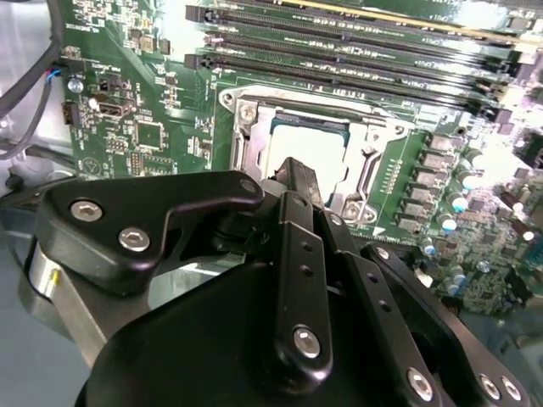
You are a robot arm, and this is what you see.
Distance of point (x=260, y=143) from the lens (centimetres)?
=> 18.7 cm
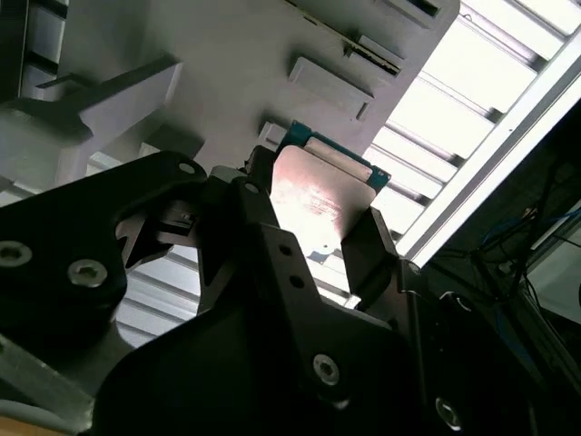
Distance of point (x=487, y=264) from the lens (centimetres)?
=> 126.9 cm
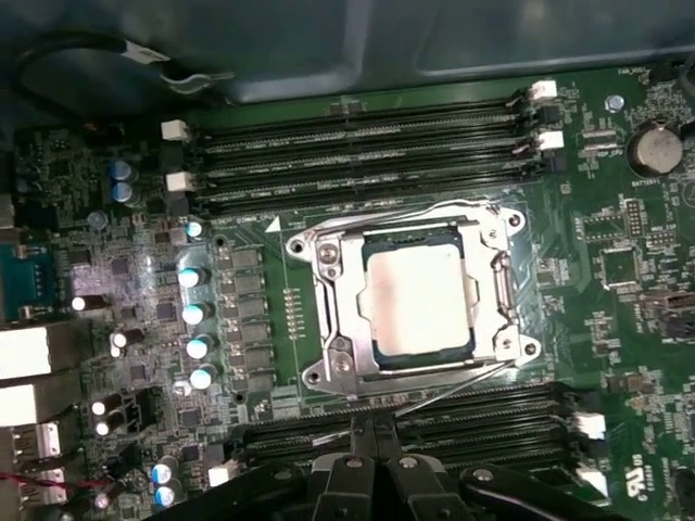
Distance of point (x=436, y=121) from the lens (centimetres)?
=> 18.4 cm
